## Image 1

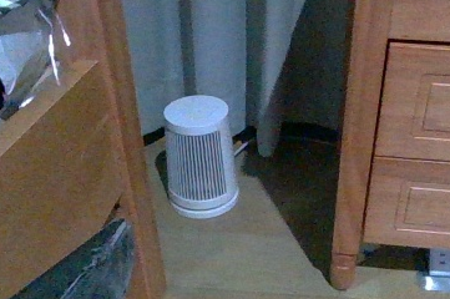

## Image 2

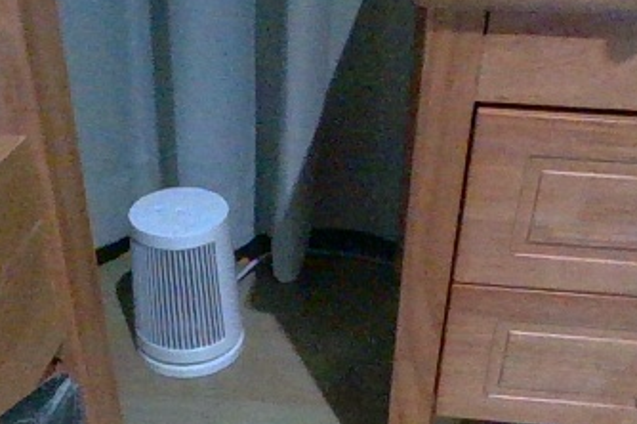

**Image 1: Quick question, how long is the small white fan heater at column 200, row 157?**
22.3 cm.

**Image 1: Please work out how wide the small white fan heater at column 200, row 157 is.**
11.8 cm.

